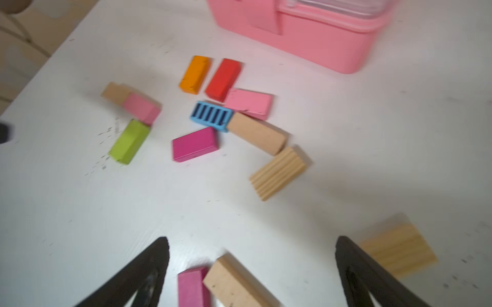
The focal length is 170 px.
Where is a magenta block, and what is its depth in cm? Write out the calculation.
Location: (192, 288)
Opposite edges: (177, 286), (205, 286)
Size in the image = 205 − 177 = 28 px
Physical size ≈ 3.1 cm
Depth = focal length × physical size ÷ size in the image = 170 × 3.1 ÷ 28 = 18.8 cm
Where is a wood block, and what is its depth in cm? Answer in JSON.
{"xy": [234, 284], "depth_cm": 17.2}
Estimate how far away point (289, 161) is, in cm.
20.0
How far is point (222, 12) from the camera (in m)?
0.27
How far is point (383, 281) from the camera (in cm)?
6.6
